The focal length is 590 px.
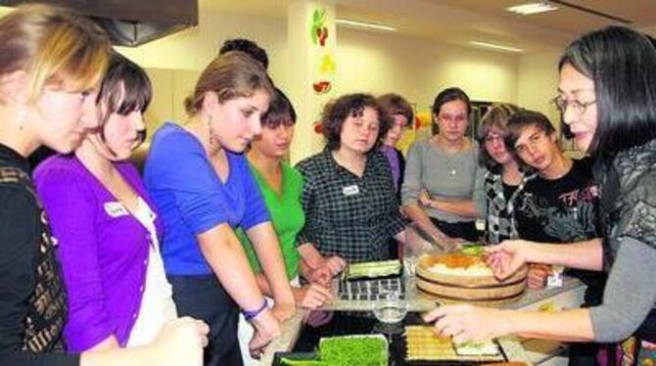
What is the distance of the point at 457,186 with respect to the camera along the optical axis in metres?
2.90

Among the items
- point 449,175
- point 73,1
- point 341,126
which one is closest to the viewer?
point 73,1

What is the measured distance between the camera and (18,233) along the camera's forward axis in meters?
0.72

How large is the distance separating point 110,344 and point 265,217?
69 centimetres

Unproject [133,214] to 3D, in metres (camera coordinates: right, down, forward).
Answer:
(-0.40, 0.06, 1.20)

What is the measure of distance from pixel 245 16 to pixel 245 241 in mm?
4249

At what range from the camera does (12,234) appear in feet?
2.33

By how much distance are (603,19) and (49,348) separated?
7256mm

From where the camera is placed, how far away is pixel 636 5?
6129mm

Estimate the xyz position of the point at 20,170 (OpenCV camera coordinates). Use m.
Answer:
(-0.40, -0.02, 0.77)

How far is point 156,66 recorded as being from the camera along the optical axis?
502 centimetres

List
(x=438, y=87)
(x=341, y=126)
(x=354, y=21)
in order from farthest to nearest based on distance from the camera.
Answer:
(x=438, y=87) → (x=354, y=21) → (x=341, y=126)

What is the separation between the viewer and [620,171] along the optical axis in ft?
3.81

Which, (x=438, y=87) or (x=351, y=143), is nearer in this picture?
(x=351, y=143)

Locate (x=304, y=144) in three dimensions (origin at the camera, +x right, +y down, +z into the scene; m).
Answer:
(-0.19, -0.32, 4.90)

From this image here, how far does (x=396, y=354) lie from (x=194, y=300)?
54 cm

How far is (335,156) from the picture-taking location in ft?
7.18

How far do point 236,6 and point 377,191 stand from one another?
11.6ft

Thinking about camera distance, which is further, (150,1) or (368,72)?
(368,72)

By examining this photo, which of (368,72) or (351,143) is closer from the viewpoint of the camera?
(351,143)

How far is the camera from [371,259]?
2096 mm

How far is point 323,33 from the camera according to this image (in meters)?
4.82

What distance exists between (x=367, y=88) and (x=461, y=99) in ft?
12.3
